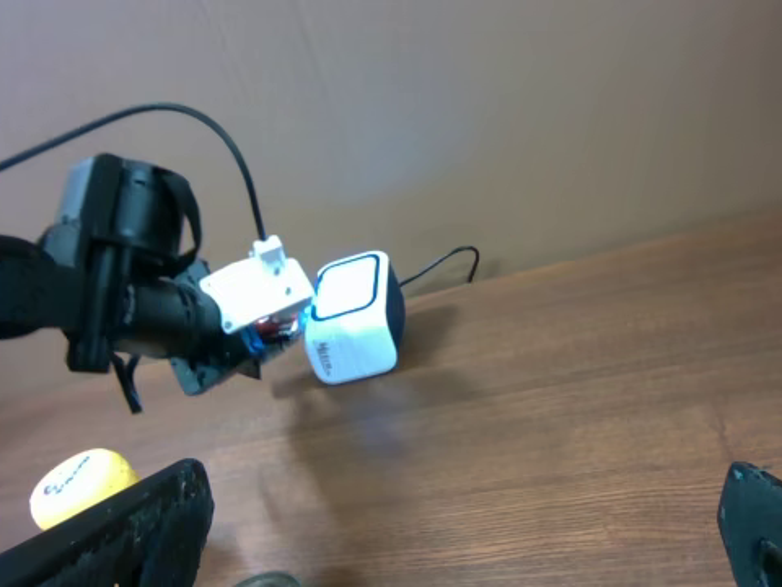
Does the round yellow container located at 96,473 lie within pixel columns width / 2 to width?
no
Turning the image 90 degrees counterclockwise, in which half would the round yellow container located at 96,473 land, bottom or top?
bottom
